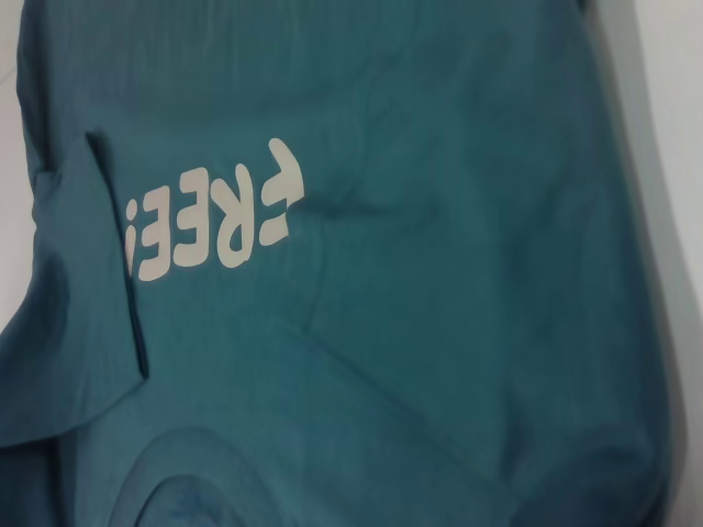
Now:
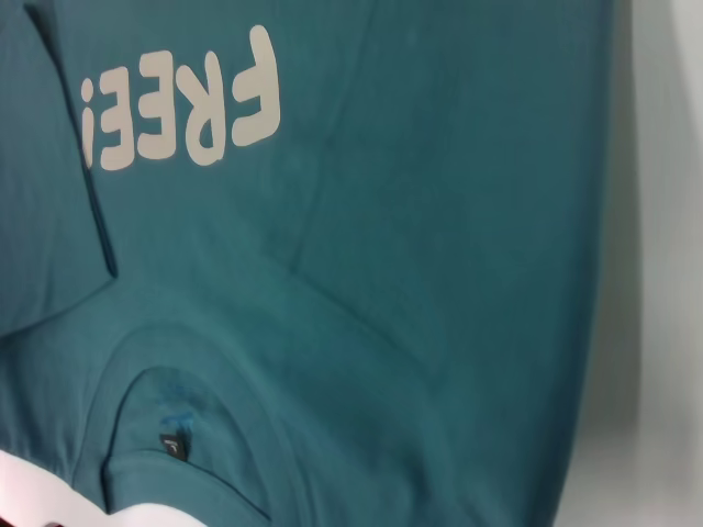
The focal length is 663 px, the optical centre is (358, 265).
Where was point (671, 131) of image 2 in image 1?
out of view
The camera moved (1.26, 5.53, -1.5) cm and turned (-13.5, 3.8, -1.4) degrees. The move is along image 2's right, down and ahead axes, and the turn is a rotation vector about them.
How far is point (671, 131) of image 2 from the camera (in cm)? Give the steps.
In image 1: out of view, so can't triangulate
Estimated depth ≈ 19.2 cm
